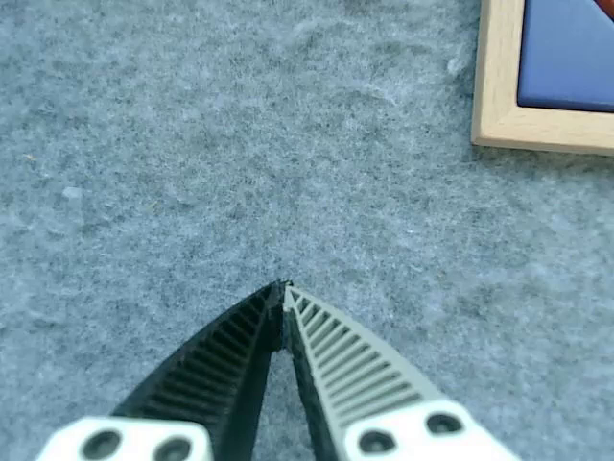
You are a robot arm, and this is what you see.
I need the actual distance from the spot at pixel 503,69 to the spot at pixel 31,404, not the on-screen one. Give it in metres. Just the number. 0.17
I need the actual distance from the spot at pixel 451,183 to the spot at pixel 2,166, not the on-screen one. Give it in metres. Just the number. 0.14
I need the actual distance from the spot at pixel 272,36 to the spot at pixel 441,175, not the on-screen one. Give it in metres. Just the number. 0.07
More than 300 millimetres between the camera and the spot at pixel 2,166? No
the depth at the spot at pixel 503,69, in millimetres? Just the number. 125
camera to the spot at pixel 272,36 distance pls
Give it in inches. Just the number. 5
